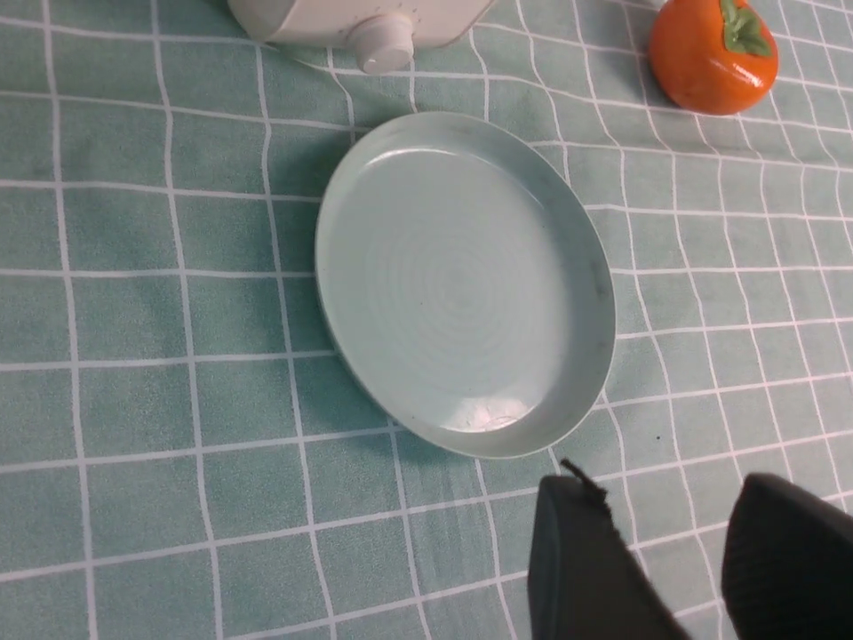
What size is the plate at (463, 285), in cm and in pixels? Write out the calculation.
Actual span ≈ 19.0 cm
Edges: (362, 137), (567, 435)
Span in the image = sqrt((567 - 362)^2 + (435 - 137)^2) = 362 px
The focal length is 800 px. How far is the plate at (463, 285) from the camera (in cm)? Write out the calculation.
Depth = focal length * actual span / span in the image = 800 * 19.0 / 362 = 42.0 cm
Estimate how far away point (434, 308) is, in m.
0.416
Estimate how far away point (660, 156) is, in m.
0.561
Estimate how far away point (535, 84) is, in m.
0.511
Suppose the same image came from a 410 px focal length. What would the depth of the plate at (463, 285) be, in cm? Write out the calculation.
Depth = focal length * actual span / span in the image = 410 * 19.0 / 362 = 21.5 cm
